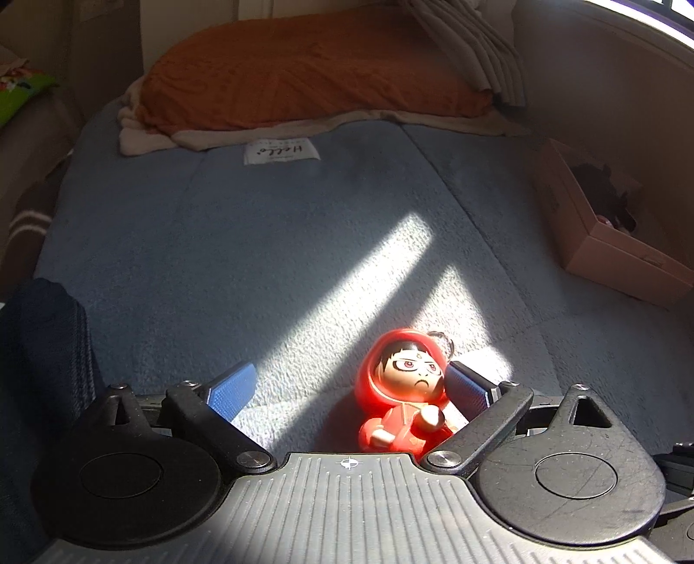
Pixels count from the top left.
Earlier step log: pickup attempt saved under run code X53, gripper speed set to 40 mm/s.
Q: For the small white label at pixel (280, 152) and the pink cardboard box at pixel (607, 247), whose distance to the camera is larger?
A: small white label
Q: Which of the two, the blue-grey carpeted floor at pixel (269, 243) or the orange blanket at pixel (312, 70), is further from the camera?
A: orange blanket
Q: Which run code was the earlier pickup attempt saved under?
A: The earlier pickup attempt was saved under run code X53.
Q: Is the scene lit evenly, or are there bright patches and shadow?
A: The lighting is uneven, with bright patches of sunlight and the rest in shadow.
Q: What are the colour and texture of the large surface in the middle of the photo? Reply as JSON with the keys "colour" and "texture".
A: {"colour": "blue-grey", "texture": "soft and fuzzy"}
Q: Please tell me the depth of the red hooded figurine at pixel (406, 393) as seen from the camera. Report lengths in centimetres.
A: 13.5
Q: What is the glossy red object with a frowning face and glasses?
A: A toy figurine
